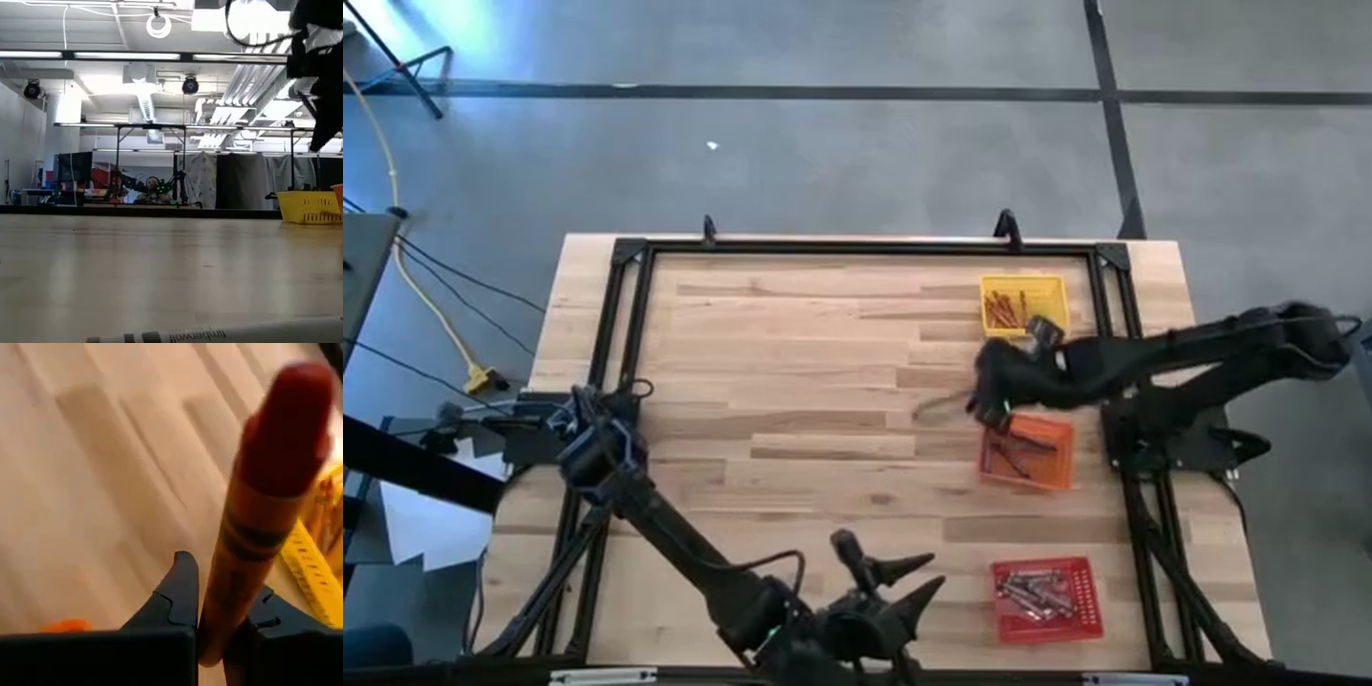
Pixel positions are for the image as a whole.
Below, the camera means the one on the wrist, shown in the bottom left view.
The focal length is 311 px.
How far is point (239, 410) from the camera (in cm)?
28.2
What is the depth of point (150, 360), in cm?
26.2
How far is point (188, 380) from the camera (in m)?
0.271
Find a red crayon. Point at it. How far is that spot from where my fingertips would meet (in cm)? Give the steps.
Where the fingertips would meet: pixel (211, 567), depth ~ 10.9 cm
Red crayon: pixel (275, 486), depth ~ 4.1 cm
Ahead = object depth - fingertip depth = 4.1 - 10.9 = -6.8 cm
Right of the fingertips ~ 0.2 cm
Down from the fingertips ~ -2.2 cm
Straight-line distance = sqrt(ahead**2 + right**2 + down**2) = sqrt((-6.8)**2 + 0.2**2 + (-2.2)**2) = 7.1 cm
